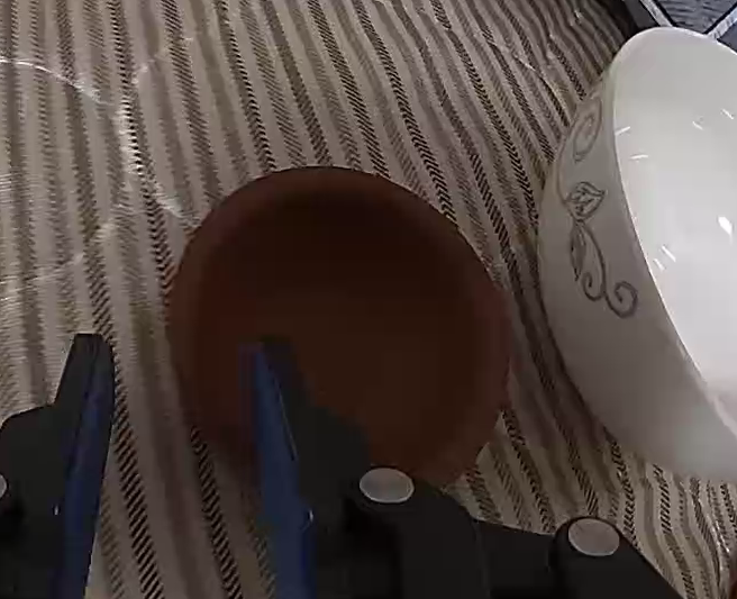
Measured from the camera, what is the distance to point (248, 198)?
0.138m

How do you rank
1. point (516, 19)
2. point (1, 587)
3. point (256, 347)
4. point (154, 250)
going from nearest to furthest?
1. point (1, 587)
2. point (256, 347)
3. point (154, 250)
4. point (516, 19)

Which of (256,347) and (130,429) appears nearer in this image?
(256,347)

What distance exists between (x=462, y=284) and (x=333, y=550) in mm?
83

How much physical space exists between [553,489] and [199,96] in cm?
14.1

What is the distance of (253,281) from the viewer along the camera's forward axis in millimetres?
142

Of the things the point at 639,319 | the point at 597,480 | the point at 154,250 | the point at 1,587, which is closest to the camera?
the point at 1,587

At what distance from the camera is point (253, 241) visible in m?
0.140

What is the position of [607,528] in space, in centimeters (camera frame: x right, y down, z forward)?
(3.1, 2.9, 8.1)

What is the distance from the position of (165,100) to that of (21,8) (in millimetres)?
52

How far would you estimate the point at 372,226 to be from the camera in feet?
0.496

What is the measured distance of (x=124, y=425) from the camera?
139 millimetres

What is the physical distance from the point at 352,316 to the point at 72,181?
74mm

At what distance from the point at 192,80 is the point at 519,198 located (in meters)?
0.102

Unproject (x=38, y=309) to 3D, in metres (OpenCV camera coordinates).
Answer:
(-0.072, 0.004, 0.140)

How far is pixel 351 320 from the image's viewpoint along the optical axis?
151mm

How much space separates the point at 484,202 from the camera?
199mm

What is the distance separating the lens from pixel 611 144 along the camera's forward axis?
139 millimetres

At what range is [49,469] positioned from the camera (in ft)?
0.262

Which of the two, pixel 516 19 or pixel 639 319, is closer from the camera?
pixel 639 319

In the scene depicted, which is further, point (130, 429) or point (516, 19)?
point (516, 19)

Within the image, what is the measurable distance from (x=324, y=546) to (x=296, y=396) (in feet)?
0.089

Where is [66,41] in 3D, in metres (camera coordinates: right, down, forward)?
(-0.081, -0.070, 0.166)
